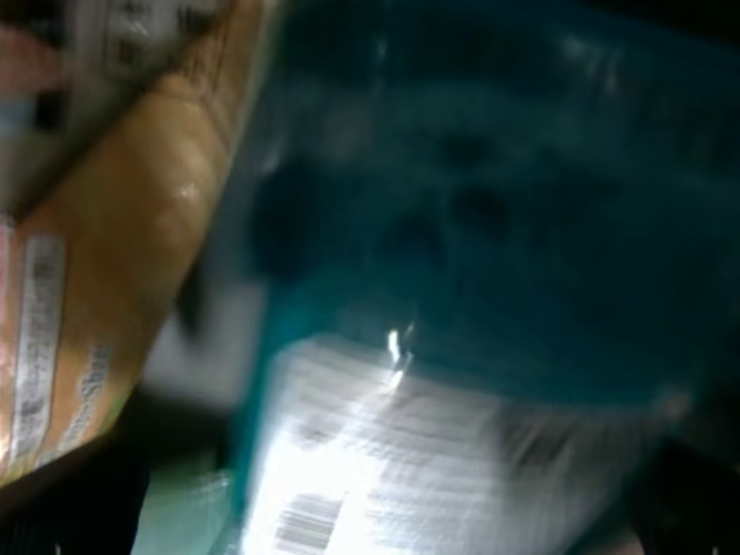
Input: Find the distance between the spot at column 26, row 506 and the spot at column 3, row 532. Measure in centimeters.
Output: 0.4 cm.
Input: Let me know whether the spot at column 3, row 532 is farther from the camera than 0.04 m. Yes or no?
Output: Yes.
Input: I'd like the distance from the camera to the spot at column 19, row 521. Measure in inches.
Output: 2.6 in.
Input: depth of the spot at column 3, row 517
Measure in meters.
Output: 0.063 m.
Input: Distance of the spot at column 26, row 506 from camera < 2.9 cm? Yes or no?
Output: No.
